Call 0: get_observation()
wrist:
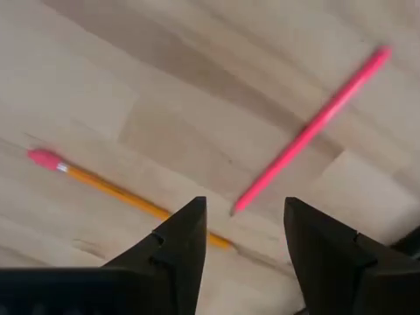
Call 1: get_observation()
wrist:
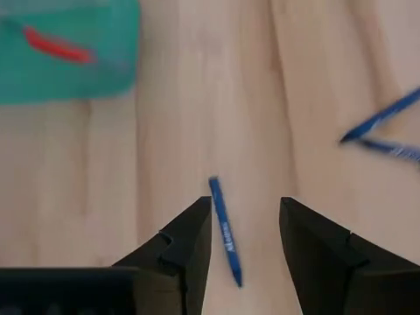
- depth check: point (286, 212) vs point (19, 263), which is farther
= point (19, 263)
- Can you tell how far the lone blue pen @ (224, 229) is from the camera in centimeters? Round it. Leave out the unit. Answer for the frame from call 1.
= 23
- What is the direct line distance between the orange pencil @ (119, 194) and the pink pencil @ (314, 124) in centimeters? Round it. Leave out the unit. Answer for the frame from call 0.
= 17
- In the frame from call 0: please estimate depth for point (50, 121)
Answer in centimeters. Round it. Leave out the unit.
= 21
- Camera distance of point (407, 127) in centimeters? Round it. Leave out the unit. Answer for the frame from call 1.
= 22
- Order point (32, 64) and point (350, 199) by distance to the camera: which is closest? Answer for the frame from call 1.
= point (350, 199)
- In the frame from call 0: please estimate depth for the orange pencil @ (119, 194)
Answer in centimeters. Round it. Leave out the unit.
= 24
